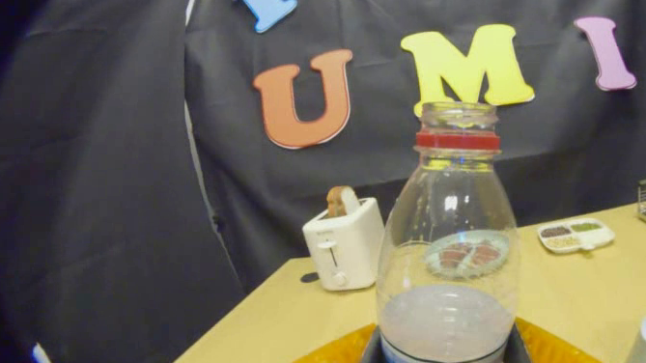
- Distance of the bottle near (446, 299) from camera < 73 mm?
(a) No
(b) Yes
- (a) No
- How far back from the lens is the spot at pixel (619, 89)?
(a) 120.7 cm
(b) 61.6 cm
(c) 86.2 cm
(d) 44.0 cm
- (b) 61.6 cm
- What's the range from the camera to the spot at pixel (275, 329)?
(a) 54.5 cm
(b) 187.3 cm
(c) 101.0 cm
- (a) 54.5 cm
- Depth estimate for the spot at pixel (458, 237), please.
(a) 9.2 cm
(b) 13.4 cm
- (a) 9.2 cm
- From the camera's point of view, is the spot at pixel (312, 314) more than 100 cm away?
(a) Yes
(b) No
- (b) No
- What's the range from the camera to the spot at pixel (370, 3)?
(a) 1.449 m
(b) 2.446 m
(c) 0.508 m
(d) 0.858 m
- (d) 0.858 m
